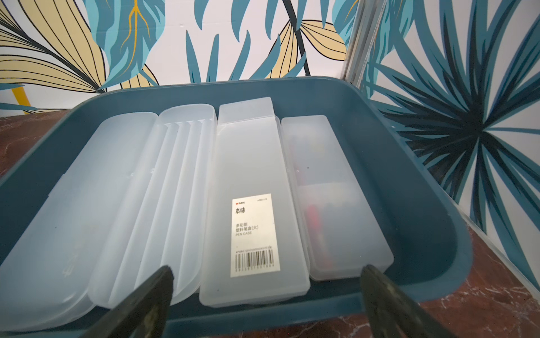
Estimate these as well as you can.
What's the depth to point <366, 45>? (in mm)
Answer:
397 mm.
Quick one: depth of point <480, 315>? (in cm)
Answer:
15.6 cm.
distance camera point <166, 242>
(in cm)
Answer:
14.4 cm.
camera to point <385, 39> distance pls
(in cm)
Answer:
35.9 cm.
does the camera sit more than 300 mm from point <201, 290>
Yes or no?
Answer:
No.
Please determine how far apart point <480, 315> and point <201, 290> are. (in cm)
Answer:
22.4 cm.
